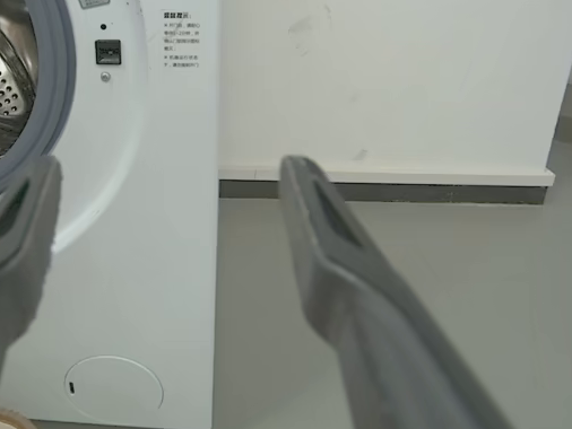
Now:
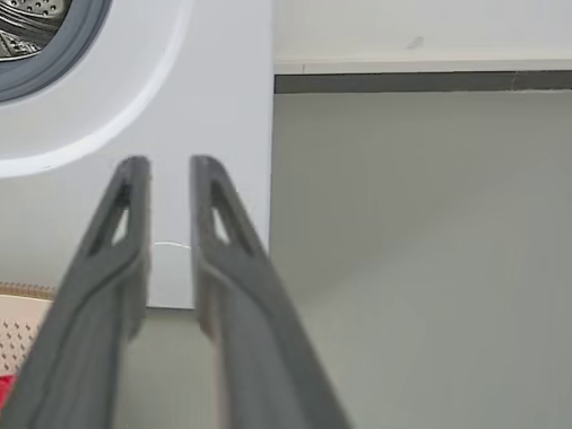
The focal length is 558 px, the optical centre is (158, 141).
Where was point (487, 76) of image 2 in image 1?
[427, 188]
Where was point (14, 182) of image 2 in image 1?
out of view
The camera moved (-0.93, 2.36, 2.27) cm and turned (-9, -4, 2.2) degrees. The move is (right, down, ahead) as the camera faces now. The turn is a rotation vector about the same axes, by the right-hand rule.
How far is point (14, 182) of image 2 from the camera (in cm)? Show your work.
Match in image 1: out of view, so can't triangulate
Depth by eye ≈ 60.2 cm
